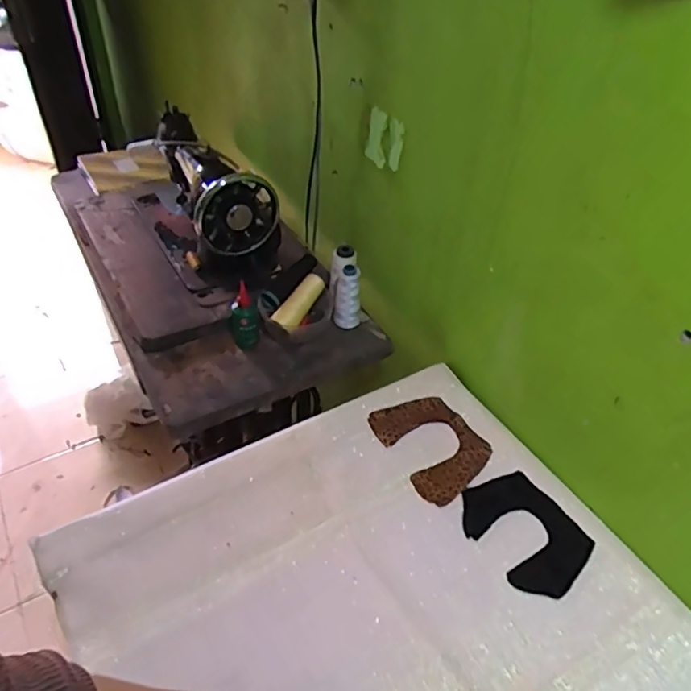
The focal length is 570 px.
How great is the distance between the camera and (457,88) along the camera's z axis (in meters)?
0.72

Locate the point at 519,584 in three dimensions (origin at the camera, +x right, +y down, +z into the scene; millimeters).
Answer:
(201, 275, 655)

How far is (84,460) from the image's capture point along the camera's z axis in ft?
5.37

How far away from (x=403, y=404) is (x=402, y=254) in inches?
10.28

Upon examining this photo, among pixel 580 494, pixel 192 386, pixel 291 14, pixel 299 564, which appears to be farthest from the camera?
pixel 291 14

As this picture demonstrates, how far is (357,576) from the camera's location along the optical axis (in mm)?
659

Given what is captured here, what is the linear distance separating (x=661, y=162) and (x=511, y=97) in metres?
0.20

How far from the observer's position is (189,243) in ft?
3.60

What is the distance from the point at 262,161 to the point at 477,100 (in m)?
0.85

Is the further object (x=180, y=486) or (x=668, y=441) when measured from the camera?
(x=180, y=486)

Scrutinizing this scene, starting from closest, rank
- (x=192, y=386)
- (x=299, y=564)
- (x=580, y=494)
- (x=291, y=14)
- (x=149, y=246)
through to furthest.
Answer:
(x=299, y=564)
(x=580, y=494)
(x=192, y=386)
(x=291, y=14)
(x=149, y=246)

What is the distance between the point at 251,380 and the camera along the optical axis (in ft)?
2.87

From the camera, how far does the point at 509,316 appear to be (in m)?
0.75

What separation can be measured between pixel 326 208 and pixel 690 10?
68.2 cm

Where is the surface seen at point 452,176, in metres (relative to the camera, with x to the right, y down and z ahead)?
(0.148, -0.234, 0.789)

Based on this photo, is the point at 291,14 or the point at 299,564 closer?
the point at 299,564

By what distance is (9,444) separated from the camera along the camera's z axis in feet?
5.39

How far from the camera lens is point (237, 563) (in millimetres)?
665

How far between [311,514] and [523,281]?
392mm

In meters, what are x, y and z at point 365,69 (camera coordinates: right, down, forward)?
(0.030, -0.415, 0.856)

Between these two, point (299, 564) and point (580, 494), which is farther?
point (580, 494)

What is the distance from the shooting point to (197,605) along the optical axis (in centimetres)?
63.1

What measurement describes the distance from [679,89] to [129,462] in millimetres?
1560
